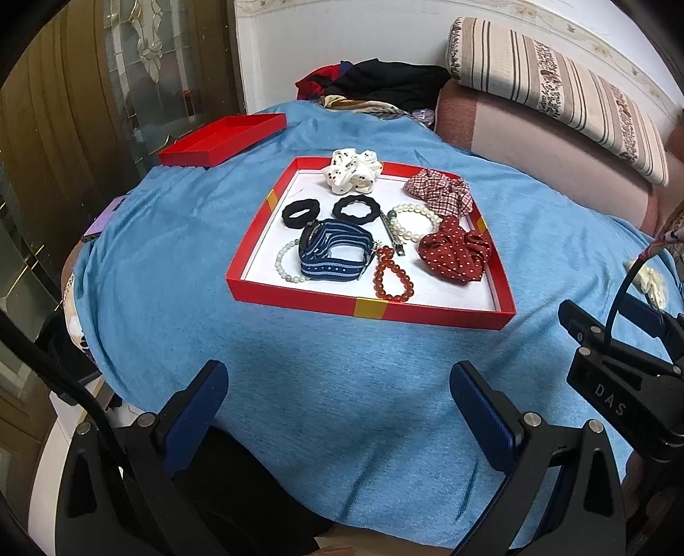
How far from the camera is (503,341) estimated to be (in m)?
0.21

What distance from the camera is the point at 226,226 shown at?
0.30m

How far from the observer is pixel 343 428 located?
16.8 centimetres

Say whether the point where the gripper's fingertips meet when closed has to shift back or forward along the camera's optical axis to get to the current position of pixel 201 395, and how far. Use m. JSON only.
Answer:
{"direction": "back", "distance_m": 0.051}

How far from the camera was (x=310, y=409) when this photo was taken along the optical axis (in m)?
0.18

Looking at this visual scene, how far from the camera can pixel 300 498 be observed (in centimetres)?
14.5

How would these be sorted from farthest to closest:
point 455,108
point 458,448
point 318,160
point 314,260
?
point 455,108, point 318,160, point 314,260, point 458,448

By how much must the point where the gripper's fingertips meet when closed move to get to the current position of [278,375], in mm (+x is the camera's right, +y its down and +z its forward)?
(-48, 33, 61)

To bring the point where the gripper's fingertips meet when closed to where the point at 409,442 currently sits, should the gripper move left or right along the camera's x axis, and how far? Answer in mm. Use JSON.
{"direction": "right", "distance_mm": 49}

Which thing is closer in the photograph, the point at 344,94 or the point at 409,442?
the point at 409,442

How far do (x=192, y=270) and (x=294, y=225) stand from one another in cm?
12.7

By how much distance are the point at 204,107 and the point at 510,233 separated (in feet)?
3.70

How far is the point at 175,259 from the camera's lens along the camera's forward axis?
0.27 m

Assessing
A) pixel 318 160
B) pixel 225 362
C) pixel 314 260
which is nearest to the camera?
pixel 225 362

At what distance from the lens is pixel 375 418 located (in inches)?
6.71

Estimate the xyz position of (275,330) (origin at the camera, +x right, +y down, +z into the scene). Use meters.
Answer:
(-0.055, 0.036, 0.215)

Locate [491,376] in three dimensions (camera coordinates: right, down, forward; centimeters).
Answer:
(12.7, 7.4, 18.6)

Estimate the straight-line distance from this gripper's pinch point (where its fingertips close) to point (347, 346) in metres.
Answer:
0.08

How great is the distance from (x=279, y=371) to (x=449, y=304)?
16.3 centimetres

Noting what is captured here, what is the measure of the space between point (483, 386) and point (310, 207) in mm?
280

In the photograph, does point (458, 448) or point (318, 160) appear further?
point (318, 160)

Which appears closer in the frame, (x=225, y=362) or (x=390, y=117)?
(x=225, y=362)

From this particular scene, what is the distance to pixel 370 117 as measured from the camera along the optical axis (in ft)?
1.80

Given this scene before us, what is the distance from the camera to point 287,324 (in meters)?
0.22

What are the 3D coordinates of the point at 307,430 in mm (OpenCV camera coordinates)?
(-23, 102, 168)

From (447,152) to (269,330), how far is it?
0.52 m

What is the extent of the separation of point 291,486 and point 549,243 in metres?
0.45
